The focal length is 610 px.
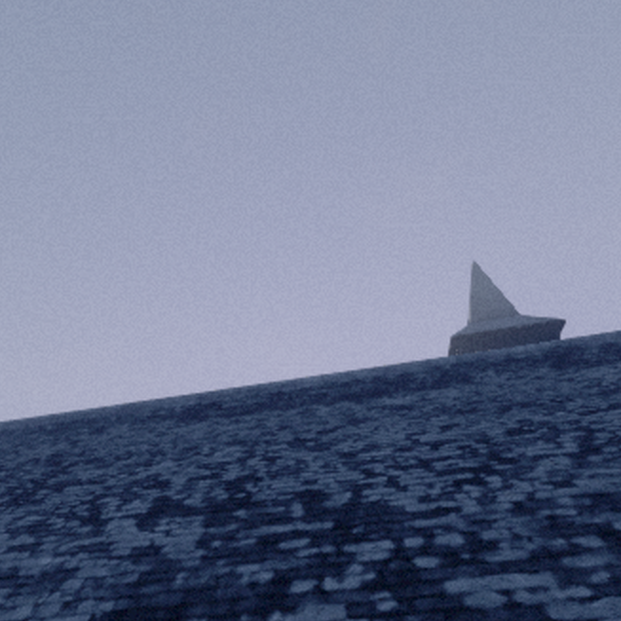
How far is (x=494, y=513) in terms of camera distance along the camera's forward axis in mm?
6298

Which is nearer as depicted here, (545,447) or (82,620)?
(82,620)

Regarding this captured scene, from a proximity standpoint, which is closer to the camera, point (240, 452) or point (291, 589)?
point (291, 589)

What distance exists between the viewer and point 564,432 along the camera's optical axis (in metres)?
8.27

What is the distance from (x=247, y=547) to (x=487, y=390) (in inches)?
232

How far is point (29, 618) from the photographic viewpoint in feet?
18.3

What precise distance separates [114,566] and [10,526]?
2.38 m

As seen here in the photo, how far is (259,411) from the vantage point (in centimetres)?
1148

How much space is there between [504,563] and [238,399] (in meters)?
7.54

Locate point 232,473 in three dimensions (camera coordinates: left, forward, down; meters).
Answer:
(1.13, 8.48, 2.40)

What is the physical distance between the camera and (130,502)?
7978 millimetres

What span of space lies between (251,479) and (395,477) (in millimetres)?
2010

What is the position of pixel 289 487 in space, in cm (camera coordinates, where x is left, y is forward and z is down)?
(28, 773, 236)

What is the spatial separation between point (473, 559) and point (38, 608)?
14.2 feet

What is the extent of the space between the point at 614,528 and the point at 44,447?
971cm

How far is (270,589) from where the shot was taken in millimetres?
5439

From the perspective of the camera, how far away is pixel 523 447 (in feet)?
26.1

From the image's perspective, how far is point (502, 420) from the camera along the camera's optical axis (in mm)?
9060

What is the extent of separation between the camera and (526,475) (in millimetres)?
7099

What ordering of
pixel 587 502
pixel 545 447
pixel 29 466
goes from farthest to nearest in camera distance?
pixel 29 466
pixel 545 447
pixel 587 502

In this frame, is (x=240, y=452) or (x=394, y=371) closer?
(x=240, y=452)

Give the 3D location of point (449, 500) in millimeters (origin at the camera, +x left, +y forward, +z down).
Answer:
(-1571, 6745, 2203)

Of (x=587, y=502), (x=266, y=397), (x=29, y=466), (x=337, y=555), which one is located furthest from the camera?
(x=266, y=397)
